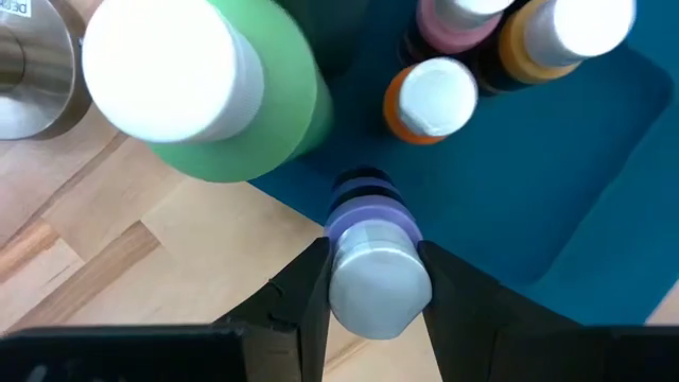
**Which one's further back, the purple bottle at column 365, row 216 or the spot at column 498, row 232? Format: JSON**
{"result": "spot at column 498, row 232"}

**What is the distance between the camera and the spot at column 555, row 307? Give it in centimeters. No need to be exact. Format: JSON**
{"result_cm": 22}

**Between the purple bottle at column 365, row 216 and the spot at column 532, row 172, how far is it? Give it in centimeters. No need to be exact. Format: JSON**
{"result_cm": 17}

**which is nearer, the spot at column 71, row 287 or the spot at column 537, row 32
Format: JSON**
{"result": "spot at column 537, row 32"}

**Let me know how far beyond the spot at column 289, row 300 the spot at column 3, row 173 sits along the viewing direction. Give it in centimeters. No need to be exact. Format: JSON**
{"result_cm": 16}

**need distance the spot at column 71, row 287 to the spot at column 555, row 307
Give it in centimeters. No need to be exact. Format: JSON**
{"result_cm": 33}

